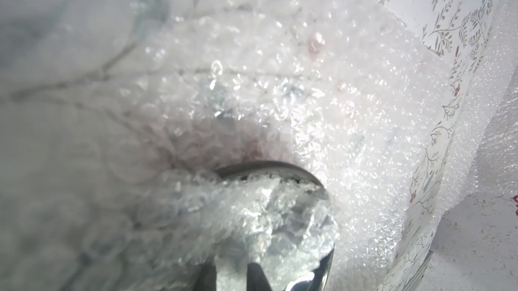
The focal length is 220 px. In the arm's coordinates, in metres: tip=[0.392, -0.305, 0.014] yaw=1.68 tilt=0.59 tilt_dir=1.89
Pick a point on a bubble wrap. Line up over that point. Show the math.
Bubble wrap: pixel (270, 65)
Spot straight below the gripper: (242, 274)
Offset right in the image: about 0.018 m
Offset up in the image: about 0.079 m
Image right, in the arm's axes = (cos(yaw), sin(yaw)) = (cos(1.68), sin(1.68)) = (-0.109, 0.994)
Image up, in the arm's axes = (-sin(yaw), cos(yaw)) = (-0.994, -0.109)
Move = offset right * image right + offset up * image up = 0.018 * (-0.109, 0.994) + 0.079 * (-0.994, -0.109) = (-0.080, 0.009) m
Goal = tip + move = (0.392, -0.305) + (-0.080, 0.009) = (0.312, -0.296) m
Distance to move = sqrt((-0.080)^2 + 0.009^2) = 0.081 m
Lined up already (within 0.02 m)? 0.081 >= 0.02, so no
